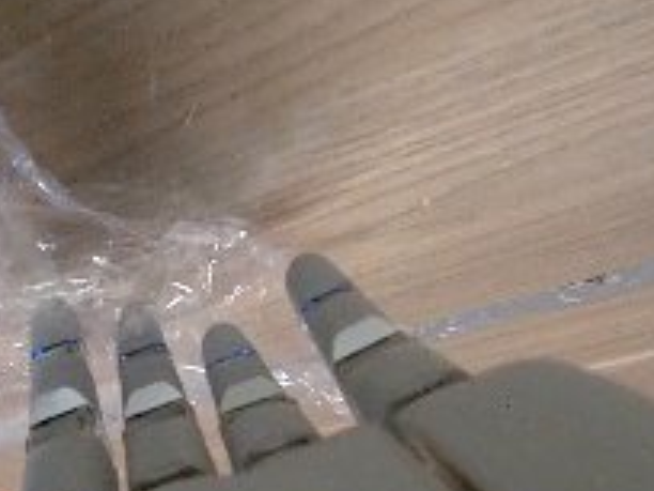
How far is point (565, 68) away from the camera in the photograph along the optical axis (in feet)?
0.675

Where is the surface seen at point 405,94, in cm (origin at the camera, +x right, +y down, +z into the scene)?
(1.6, -3.3, 19.4)

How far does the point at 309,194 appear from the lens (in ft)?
0.714

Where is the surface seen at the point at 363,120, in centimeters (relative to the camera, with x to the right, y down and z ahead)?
(0.6, -2.8, 19.7)

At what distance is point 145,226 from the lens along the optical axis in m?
0.195

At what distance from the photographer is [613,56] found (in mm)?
207

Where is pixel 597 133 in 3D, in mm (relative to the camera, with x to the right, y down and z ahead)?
(66, -26, 233)

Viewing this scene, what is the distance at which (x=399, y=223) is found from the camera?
0.244 m

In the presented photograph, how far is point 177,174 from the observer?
0.628ft

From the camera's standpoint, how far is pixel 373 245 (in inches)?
9.91

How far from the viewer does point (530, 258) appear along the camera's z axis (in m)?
0.289

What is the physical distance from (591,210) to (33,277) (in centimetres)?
17.7

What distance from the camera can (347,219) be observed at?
0.234 metres
